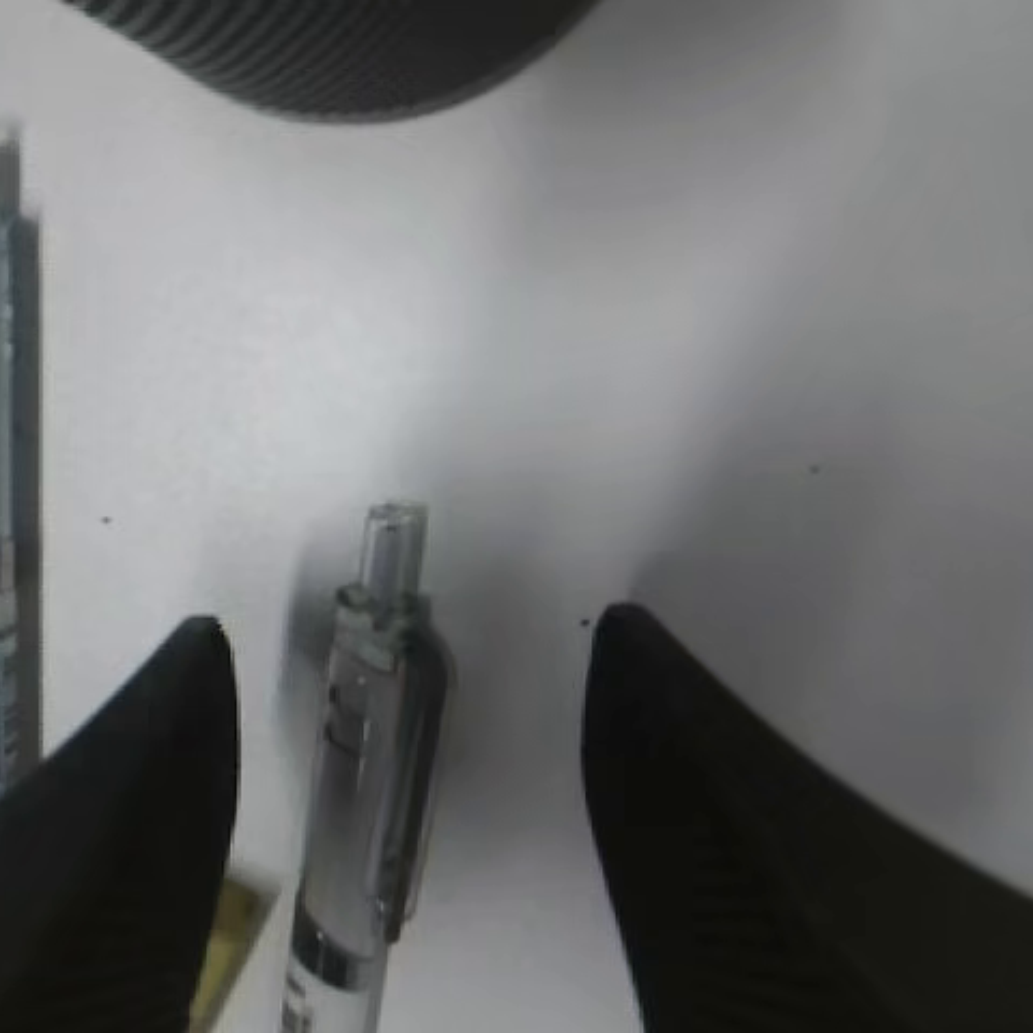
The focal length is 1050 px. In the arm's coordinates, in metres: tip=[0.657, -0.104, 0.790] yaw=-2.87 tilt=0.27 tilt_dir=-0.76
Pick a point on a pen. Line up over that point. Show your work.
Pen: at (369, 754)
Where the gripper would land: (415, 685)
Error right in the image ≈ -0.005 m
Error up in the image ≈ -0.008 m
Image right, in the arm's axes = (cos(yaw), sin(yaw)) = (cos(-2.87), sin(-2.87)) = (-0.963, -0.268)
Image up, in the arm's axes = (-sin(yaw), cos(yaw)) = (0.268, -0.963)
Move = error right * image right + error up * image up = -0.005 * (-0.963, -0.268) + (-0.008) * (0.268, -0.963) = (0.003, 0.009) m
Target = tip + move = (0.657, -0.104) + (0.003, 0.009) = (0.660, -0.095) m
Length of the move = sqrt(0.003^2 + 0.009^2) = 0.009 m
Lined up before moving (within 0.02 m)? 0.009 < 0.02, so yes
